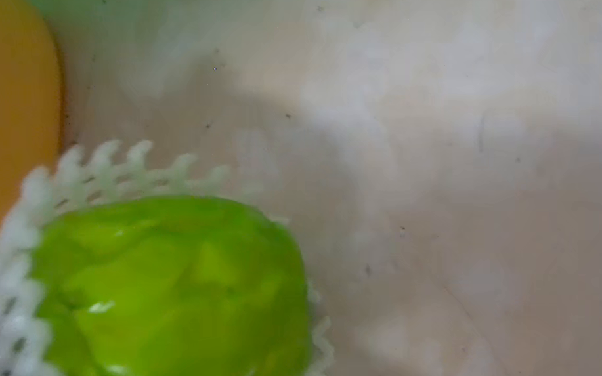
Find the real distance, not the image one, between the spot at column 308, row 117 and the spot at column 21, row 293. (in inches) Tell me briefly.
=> Estimated: 3.4 inches.
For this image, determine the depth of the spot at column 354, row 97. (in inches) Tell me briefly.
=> Around 5.3 inches.
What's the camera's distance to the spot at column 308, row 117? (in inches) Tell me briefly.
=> About 5.6 inches.
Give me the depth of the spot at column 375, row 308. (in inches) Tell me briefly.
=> That's 4.9 inches.
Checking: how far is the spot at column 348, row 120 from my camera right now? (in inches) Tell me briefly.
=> 5.3 inches or so.
